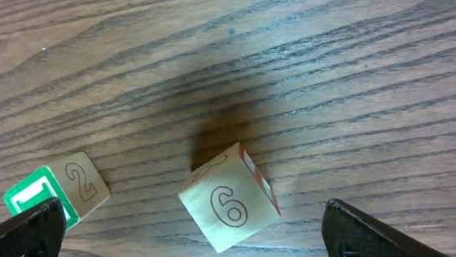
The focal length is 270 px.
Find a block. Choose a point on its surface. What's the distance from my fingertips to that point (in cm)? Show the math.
Where the fingertips would meet: pixel (191, 213), depth ≈ 9.5 cm
Block: pixel (68, 180), depth ≈ 12.4 cm
Forward = object depth − fingertip depth = 12.4 − 9.5 = 2.9 cm
Right of the fingertips ≈ -5.7 cm
Down from the fingertips ≈ -0.4 cm
Total distance = √(forward² + right² + down²) = √(2.9² + (-5.7)² + (-0.4)²) = 6.4 cm
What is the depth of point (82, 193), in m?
0.127
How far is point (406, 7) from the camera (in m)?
0.115
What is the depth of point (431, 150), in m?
0.117
